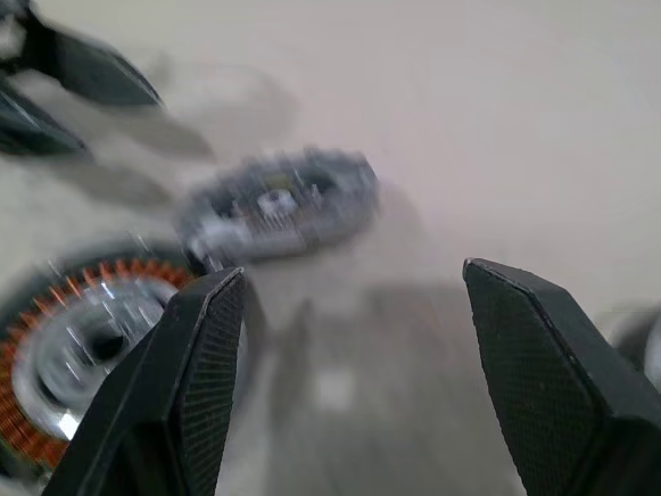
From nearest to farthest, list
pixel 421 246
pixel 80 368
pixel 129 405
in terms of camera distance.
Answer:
pixel 129 405 < pixel 80 368 < pixel 421 246

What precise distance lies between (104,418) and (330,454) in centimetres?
9.6

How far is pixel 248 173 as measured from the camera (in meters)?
0.205

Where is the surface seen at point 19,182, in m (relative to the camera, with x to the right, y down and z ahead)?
(-0.167, -0.035, 0.230)

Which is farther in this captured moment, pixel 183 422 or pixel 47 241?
pixel 47 241

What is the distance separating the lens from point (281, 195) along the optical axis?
198 mm

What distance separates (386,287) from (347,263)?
2.0cm

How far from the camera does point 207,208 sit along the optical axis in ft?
0.624

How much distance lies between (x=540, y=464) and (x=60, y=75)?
0.254 meters

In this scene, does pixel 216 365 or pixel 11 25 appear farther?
pixel 11 25

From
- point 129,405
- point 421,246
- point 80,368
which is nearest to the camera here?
point 129,405

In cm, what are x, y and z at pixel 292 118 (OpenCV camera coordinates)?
(-2.3, -7.7, 26.5)

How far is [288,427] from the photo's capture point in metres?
0.147

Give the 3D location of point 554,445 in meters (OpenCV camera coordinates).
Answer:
(0.033, 0.030, 0.067)

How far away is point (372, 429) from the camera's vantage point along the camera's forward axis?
144 millimetres

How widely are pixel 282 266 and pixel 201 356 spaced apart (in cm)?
12.2

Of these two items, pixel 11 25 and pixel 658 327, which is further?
pixel 11 25

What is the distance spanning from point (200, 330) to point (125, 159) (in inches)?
7.98

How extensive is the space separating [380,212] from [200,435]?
15.5 centimetres

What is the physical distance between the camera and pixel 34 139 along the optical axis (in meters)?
0.176

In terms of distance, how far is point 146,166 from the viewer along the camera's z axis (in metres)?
0.237

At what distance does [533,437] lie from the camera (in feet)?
0.241

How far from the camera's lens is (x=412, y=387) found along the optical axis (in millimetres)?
152
